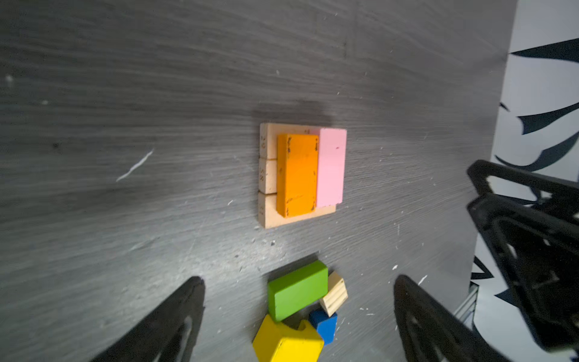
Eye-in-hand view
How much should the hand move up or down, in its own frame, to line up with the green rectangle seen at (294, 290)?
down 8.4 centimeters
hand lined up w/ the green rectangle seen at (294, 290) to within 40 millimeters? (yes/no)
no
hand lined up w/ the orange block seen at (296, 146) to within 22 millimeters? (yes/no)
no
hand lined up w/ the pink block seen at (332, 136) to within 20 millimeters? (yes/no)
no
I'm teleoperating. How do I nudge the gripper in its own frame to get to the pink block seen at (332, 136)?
right 3.1 centimeters, up 3.9 centimeters and forward 9.6 centimeters
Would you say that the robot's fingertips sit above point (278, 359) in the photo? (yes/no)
yes
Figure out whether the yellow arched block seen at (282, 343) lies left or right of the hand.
left
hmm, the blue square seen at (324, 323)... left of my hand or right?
right
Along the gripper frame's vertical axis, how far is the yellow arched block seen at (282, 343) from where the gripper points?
down 10.6 centimeters
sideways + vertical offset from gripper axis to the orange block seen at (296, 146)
right 0.2 centimeters and up 3.8 centimeters
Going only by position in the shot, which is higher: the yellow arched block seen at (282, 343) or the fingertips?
the fingertips
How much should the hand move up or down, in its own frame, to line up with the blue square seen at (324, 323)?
down 14.3 centimeters
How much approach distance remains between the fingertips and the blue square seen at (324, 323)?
6.4 centimeters
